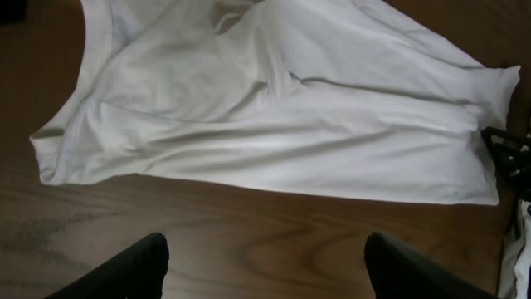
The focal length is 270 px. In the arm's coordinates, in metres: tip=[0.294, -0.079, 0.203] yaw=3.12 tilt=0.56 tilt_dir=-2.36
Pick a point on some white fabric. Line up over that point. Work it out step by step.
White fabric: at (304, 96)
Where the gripper would land: (189, 169)
Gap right in the picture ≈ 0.138 m
Gap up in the picture ≈ 0.084 m
Picture right, in the arm's axes = (cos(yaw), sin(yaw)) = (cos(3.12), sin(3.12)) = (-1.000, 0.022)
Picture up, in the arm's axes = (-sin(yaw), cos(yaw)) = (-0.022, -1.000)
Move = gap right × picture right + gap up × picture up = 0.138 × (-1.000, 0.022) + 0.084 × (-0.022, -1.000) = (-0.140, -0.081) m
Target = tip + move = (0.294, -0.079) + (-0.140, -0.081) = (0.154, -0.160) m
Length of the move = √((-0.140)² + (-0.081)²) = 0.162 m
Already lined up (within 0.02 m)? 0.162 ≥ 0.02, so no
